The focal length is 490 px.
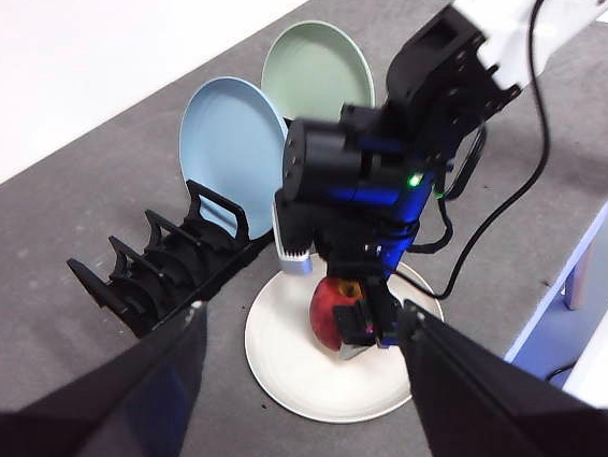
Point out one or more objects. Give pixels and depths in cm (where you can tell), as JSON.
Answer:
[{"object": "rack", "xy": [167, 267]}, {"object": "apple", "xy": [327, 310], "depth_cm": 46.3}, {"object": "plate", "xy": [285, 357], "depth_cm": 50.6}]

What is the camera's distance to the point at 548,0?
30.5 cm

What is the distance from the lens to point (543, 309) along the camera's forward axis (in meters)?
0.528

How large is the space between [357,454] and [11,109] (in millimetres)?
728

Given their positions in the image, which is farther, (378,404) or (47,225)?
(47,225)

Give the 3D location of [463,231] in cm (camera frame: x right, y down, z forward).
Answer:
(19.4, 0.4, 59.3)

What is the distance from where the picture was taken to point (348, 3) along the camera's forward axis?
3.587 ft

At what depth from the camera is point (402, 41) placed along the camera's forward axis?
3.067ft

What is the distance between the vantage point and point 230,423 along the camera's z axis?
47.3 cm

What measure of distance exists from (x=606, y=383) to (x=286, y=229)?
1.054 ft

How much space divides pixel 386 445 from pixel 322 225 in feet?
0.690

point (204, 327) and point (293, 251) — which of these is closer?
point (204, 327)

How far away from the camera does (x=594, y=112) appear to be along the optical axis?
707mm

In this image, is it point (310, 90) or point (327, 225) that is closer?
point (327, 225)

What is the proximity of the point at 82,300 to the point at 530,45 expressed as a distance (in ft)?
1.812

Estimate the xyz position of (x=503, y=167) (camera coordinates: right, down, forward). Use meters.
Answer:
(0.269, -0.083, 0.659)

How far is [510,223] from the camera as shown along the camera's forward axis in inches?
23.34

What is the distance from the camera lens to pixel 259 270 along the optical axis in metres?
0.598
